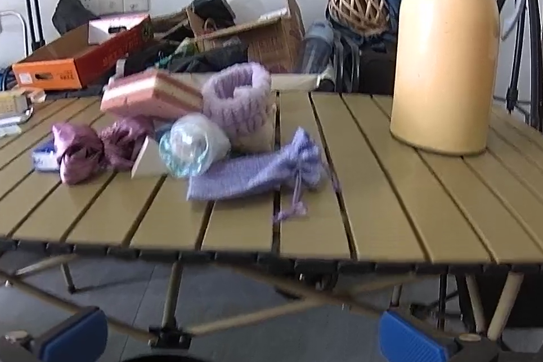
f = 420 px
Which is the shorter object by length in real life, the lavender knit pouch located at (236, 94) or the yellow thermos jug? the lavender knit pouch
State whether the lavender knit pouch lies to the right or left of the yellow thermos jug as seen in the image. left
Up or down in the image: which way must the lavender knit pouch move to reach the yellow thermos jug? up
